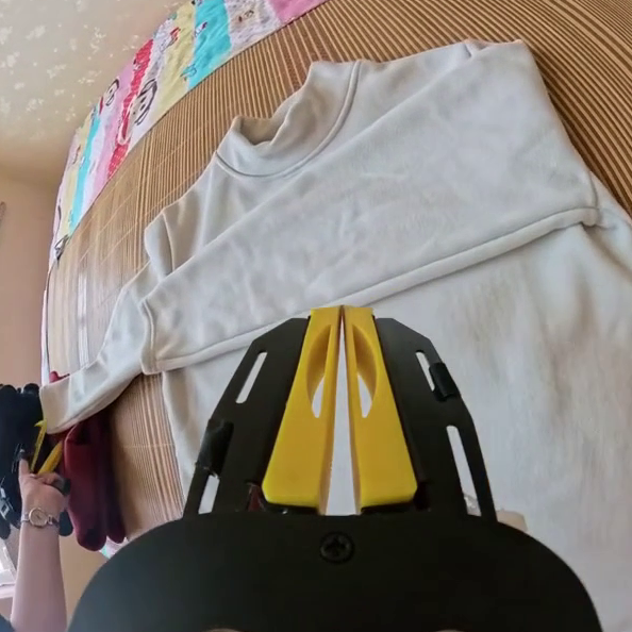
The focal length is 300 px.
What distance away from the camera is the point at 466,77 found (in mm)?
184

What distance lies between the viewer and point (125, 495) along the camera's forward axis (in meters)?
0.422

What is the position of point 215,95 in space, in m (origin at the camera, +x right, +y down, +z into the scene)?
(-0.178, -0.375, 0.411)

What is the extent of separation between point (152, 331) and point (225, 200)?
185 millimetres

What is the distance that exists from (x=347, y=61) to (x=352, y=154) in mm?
173

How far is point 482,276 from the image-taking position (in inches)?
7.22

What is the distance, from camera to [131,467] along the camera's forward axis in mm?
408

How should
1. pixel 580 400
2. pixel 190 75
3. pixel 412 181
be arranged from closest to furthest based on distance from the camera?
pixel 580 400 → pixel 412 181 → pixel 190 75

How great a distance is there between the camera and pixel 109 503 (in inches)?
16.17

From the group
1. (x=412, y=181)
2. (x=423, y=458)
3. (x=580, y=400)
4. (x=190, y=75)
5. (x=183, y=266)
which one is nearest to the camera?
(x=423, y=458)

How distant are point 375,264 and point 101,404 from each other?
49.5 cm

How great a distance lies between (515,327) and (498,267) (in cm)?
4.3

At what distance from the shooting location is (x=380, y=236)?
226 millimetres

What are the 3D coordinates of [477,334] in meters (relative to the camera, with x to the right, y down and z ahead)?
(0.108, 0.013, 0.181)

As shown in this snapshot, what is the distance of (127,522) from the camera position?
420mm

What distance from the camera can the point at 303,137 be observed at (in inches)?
10.73

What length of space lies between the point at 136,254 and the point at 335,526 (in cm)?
53.0

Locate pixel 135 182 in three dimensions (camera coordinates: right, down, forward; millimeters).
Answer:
(-369, -267, 506)

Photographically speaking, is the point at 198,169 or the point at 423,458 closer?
the point at 423,458

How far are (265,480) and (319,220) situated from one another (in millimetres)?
230

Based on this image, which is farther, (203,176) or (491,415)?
(203,176)

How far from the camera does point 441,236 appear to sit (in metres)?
0.200

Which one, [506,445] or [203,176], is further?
[203,176]
